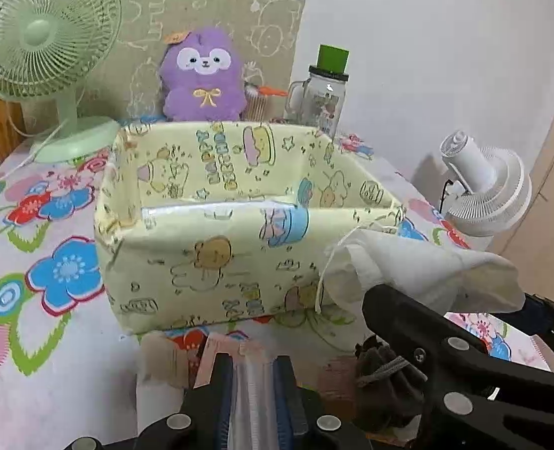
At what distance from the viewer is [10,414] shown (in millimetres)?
116

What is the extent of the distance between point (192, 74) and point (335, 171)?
1.087 feet

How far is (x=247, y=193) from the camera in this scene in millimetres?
321

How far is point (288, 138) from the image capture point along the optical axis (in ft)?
0.997

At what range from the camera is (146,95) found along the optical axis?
1.784 feet

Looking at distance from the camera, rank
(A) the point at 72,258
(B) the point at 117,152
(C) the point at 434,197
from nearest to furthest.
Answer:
1. (B) the point at 117,152
2. (A) the point at 72,258
3. (C) the point at 434,197

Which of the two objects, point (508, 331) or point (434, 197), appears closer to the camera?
point (508, 331)

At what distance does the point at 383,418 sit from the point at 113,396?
0.561 ft

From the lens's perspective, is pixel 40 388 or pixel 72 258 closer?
pixel 40 388

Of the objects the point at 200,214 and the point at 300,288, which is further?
the point at 300,288

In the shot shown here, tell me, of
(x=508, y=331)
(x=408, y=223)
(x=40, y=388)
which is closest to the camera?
(x=40, y=388)

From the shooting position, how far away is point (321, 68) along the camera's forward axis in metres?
0.497

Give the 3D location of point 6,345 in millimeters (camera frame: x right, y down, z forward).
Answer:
(-207, 81, 154)

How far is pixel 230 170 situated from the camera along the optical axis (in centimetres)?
30.1

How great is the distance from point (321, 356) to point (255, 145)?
201 millimetres

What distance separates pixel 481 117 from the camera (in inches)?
31.39

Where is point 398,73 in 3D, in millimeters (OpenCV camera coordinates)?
(303, -386, 662)

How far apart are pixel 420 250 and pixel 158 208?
0.254 meters

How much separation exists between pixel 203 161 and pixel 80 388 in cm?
22.1

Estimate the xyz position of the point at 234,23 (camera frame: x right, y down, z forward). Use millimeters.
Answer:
(-70, -404, 510)

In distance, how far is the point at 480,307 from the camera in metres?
0.112

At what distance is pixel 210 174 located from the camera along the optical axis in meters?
0.295

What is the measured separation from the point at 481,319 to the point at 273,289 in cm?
24.7
